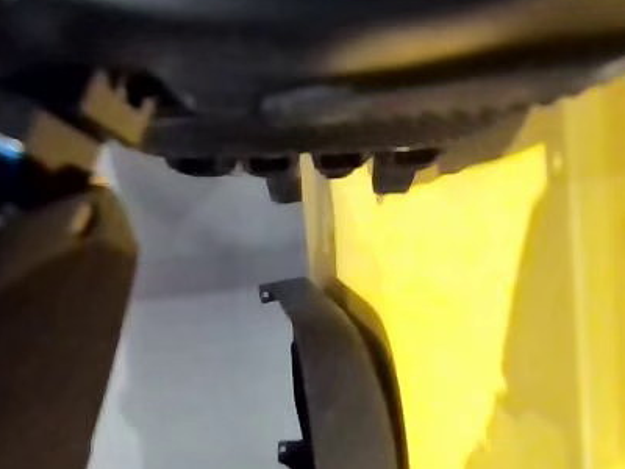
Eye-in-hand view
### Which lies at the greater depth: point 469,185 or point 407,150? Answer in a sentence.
I think point 469,185.

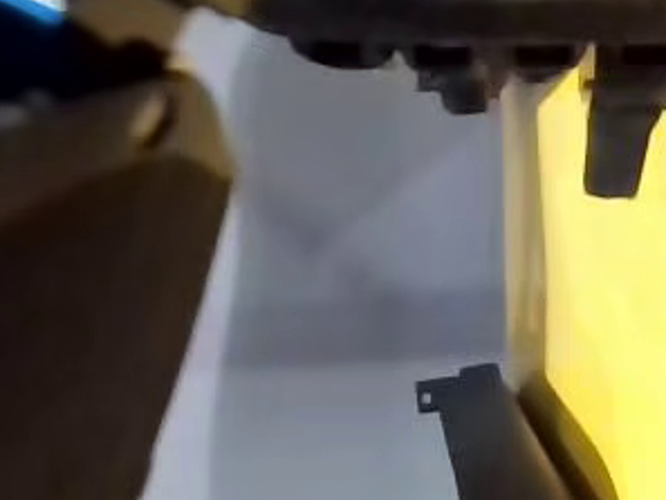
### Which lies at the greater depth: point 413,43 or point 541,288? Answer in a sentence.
I think point 541,288.

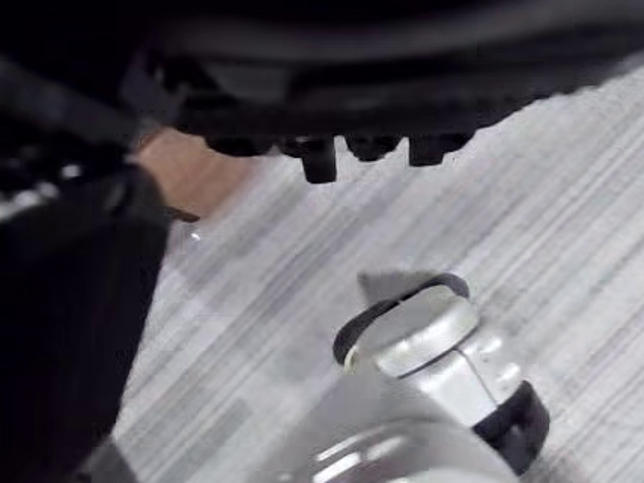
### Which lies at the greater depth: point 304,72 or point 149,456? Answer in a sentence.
I think point 149,456.

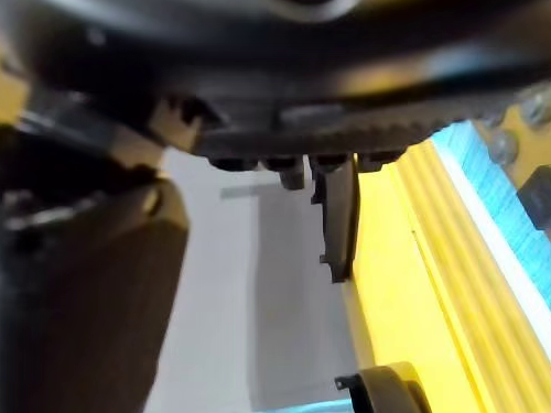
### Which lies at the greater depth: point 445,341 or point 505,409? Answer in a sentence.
I think point 445,341.

